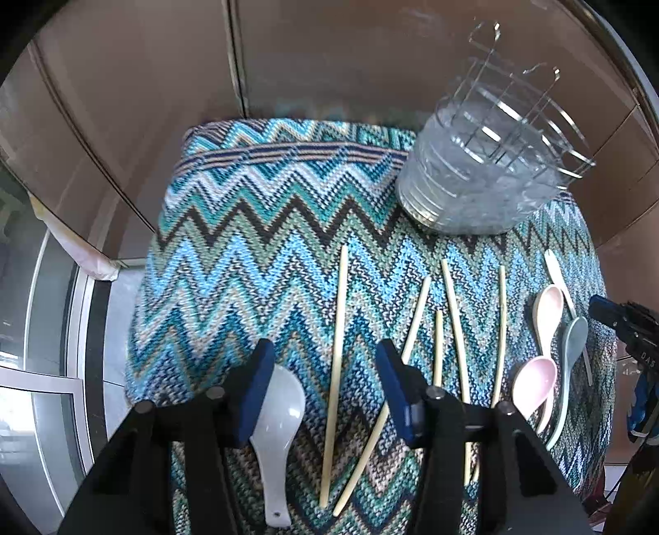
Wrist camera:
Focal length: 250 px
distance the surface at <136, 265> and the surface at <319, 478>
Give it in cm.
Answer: 77.5cm.
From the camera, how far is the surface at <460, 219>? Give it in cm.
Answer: 17.8cm.
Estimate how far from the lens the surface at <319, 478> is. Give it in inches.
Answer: 5.2in.
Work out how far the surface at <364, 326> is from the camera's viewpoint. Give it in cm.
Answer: 17.2cm.
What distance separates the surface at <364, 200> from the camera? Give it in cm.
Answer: 20.8cm.
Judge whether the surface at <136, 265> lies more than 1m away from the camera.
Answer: No.
